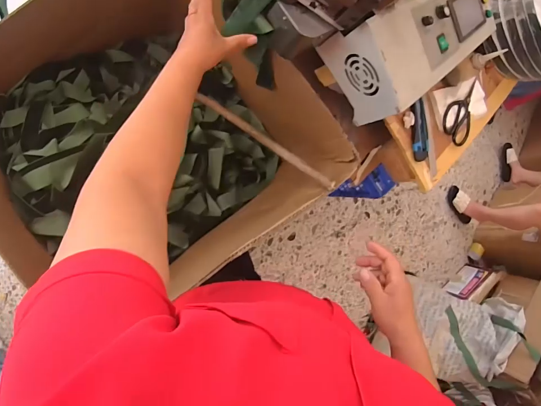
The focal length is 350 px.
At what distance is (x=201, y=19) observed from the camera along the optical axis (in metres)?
0.425

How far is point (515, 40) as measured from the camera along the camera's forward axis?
65.2 cm

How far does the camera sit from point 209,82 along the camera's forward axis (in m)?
0.921

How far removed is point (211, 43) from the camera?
0.423 m

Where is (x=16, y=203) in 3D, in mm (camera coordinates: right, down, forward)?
(-536, 17, 596)

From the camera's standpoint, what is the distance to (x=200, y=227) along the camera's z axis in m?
0.818

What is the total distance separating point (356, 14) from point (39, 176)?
24.59 inches

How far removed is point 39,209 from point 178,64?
44.4 centimetres

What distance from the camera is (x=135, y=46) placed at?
941mm

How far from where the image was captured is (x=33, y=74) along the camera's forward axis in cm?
64.8

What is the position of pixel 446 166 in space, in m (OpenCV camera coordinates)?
(0.392, -0.072, 0.701)

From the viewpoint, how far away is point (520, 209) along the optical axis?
1.462 meters

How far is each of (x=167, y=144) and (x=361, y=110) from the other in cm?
36.5

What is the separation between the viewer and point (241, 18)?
499 mm

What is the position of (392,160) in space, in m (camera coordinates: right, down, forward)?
(0.272, -0.089, 0.737)
